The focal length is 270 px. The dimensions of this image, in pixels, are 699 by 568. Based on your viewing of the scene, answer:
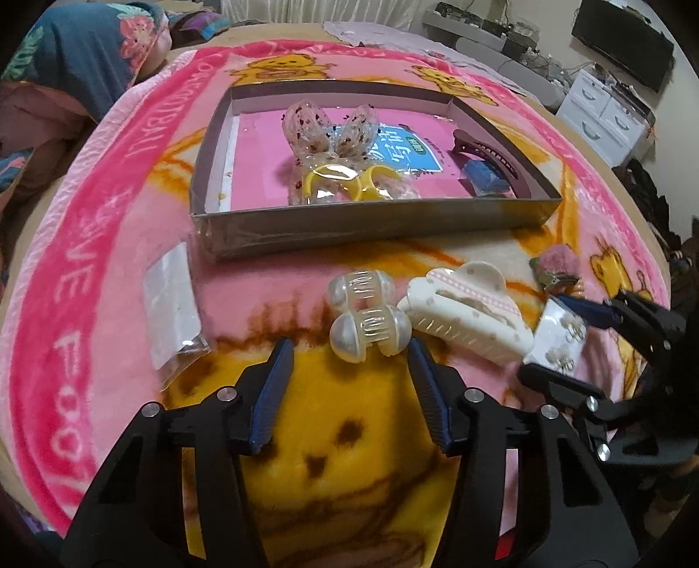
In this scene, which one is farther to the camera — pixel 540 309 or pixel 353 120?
pixel 353 120

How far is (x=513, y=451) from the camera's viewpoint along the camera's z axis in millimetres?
108

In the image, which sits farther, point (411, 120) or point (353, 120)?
point (411, 120)

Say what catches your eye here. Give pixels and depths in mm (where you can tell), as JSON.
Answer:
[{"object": "empty clear bag", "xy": [170, 302]}, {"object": "shallow cardboard box", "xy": [371, 227], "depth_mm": 159}, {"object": "sequinned bow", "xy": [332, 126], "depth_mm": 188}, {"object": "maroon hair clip", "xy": [493, 157], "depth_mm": 205}, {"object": "pink blanket", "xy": [109, 244]}]

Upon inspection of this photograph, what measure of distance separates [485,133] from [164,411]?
38.4 centimetres

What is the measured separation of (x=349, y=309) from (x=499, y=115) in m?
0.537

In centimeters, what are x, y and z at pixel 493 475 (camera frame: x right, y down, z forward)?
(3.4, 4.7, 4.4)

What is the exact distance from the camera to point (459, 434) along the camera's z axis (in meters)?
0.063

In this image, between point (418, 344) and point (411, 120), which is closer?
point (418, 344)

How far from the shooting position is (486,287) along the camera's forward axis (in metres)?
0.130

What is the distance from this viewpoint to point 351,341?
0.111 metres

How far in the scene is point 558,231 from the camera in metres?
0.226

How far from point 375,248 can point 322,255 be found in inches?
1.34

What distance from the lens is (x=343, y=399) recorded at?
0.118m

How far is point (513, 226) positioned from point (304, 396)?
0.214 meters

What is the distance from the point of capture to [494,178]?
201 millimetres

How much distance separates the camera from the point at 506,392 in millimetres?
124

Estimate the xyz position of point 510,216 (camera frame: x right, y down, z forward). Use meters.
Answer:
(0.132, -0.050, 0.187)
